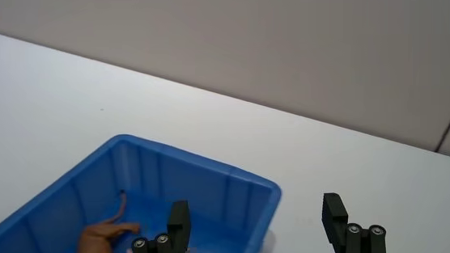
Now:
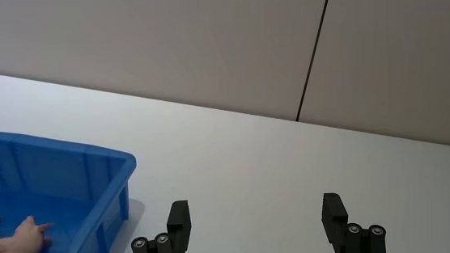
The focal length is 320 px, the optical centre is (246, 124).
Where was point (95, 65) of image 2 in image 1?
[222, 69]
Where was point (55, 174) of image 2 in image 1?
[193, 189]
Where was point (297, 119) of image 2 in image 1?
[437, 150]
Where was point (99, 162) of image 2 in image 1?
[242, 187]
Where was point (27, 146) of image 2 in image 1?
[173, 159]
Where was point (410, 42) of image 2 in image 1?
out of view
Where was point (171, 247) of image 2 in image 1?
on the gripper
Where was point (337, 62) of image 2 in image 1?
out of view
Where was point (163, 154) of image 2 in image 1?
[291, 176]
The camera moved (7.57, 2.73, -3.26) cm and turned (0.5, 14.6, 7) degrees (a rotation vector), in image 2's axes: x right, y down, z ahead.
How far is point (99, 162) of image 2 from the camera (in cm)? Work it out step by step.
In image 1: (242, 187)
Lens distortion: small
Corrected for the turn = (242, 187) rotated by (-0.5, -14.6, -7) degrees = (167, 197)
Shift in x = 167 - 99 = 68 px
Pixels from centre = 167 - 246 = -79 px
Depth = (focal length * move right - pixels from centre * move ahead) / shift = (320 * 7.57 - (-79) * (-3.26)) / 68 = (2422.4 - 257.54) / 68 = 2164.86 / 68 = 31.8 cm
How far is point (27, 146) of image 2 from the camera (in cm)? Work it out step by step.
In image 1: (173, 159)
Lens distortion: small
Corrected for the turn = (173, 159) rotated by (-0.5, -14.6, -7) degrees = (86, 180)
Shift in x = 86 - 27 = 59 px
Pixels from centre = 86 - 246 = -160 px
Depth = (focal length * move right - pixels from centre * move ahead) / shift = (320 * 7.57 - (-160) * (-3.26)) / 59 = (2422.4 - 521.6) / 59 = 1900.8 / 59 = 32.2 cm
